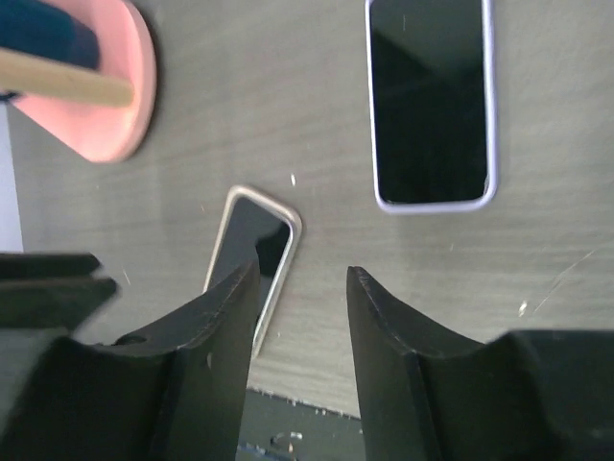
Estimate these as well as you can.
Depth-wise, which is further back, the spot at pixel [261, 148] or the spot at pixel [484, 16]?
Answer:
spot at pixel [261, 148]
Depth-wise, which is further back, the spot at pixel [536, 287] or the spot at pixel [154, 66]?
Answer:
spot at pixel [154, 66]
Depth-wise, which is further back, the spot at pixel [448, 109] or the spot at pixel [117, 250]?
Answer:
spot at pixel [117, 250]
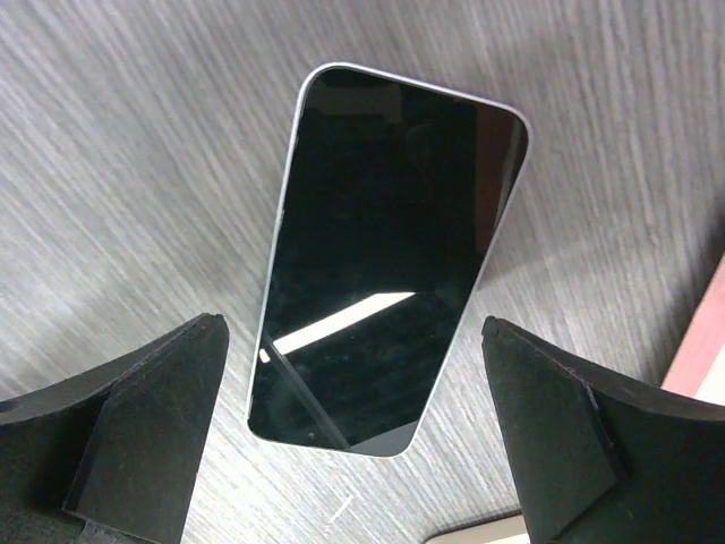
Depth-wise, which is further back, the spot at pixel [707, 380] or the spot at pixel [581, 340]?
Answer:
spot at pixel [581, 340]
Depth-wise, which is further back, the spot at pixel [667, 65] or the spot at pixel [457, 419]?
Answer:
spot at pixel [457, 419]
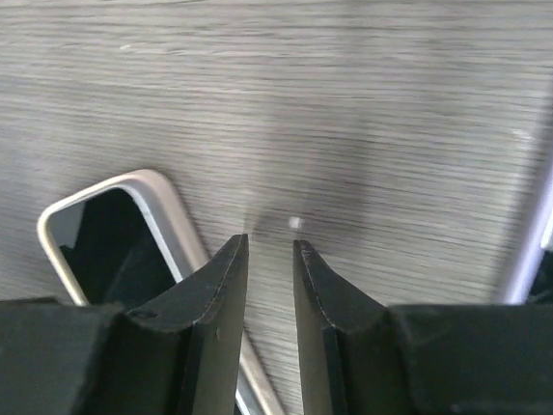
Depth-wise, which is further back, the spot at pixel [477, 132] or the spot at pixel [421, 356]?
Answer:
spot at pixel [477, 132]
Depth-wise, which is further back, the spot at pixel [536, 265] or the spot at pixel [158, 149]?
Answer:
spot at pixel [158, 149]
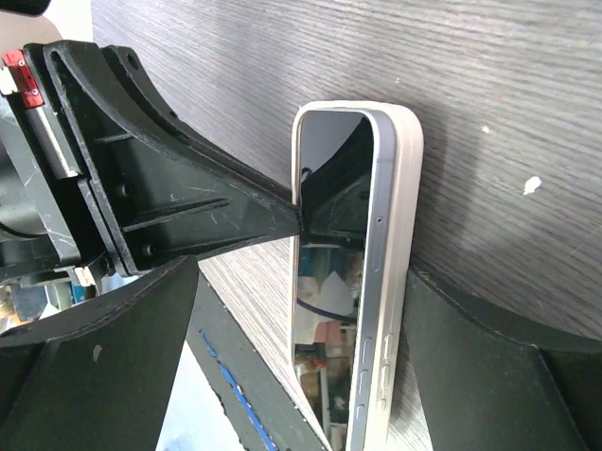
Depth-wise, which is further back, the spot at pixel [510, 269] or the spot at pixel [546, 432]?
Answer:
spot at pixel [510, 269]
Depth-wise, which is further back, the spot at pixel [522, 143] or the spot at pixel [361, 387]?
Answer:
spot at pixel [361, 387]
